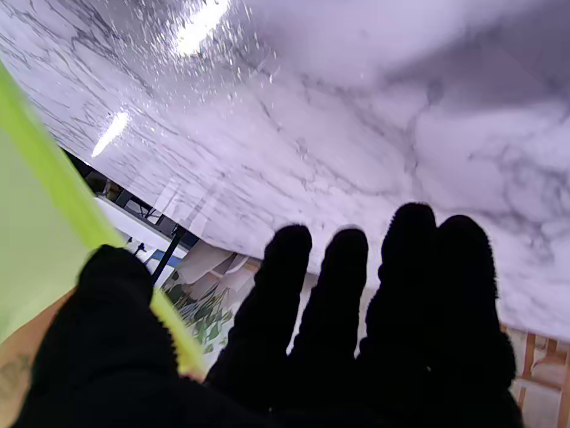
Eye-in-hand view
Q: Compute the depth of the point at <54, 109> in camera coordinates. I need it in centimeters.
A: 54.0 centimeters.
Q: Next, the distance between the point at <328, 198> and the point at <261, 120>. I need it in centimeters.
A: 10.2 centimeters.
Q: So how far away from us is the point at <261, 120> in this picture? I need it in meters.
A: 0.261 meters.
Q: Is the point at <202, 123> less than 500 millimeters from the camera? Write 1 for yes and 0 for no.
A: 1
